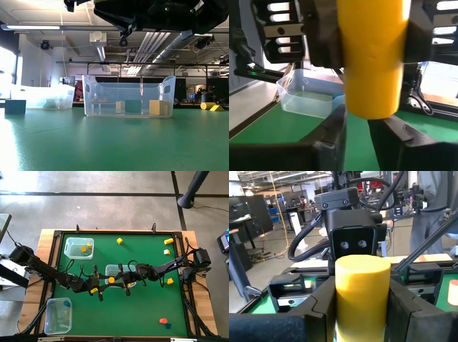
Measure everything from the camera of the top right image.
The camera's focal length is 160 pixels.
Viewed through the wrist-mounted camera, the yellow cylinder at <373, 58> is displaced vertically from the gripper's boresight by 4.2cm up.
